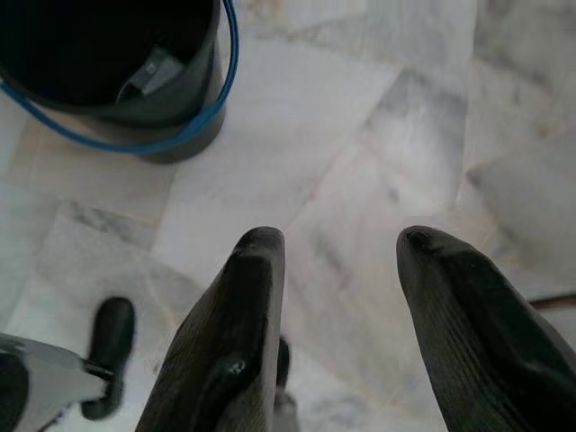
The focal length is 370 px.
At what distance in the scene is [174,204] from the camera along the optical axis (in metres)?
0.684

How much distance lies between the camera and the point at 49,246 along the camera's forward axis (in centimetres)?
67.1

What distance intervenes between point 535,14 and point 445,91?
0.292m

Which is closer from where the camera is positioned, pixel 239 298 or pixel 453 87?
pixel 239 298

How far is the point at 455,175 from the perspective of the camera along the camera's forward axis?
0.702 m

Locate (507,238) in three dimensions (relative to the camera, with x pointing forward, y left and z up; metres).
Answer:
(0.690, -0.420, -0.048)

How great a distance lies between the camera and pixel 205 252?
0.673 m

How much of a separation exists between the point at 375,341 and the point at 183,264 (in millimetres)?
377

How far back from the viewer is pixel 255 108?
714 mm

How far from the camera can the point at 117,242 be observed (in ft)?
2.207

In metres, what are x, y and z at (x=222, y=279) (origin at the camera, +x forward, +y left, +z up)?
(0.068, 0.012, -0.012)

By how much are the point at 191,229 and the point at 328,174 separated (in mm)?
281

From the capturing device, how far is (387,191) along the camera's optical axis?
27.38 inches

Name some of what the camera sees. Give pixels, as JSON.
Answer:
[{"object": "bin", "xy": [107, 63]}]

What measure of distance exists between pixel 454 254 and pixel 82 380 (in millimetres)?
545

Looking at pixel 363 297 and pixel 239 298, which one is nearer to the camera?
pixel 239 298

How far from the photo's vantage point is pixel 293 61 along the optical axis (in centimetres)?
73.0

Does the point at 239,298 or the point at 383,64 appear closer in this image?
the point at 239,298
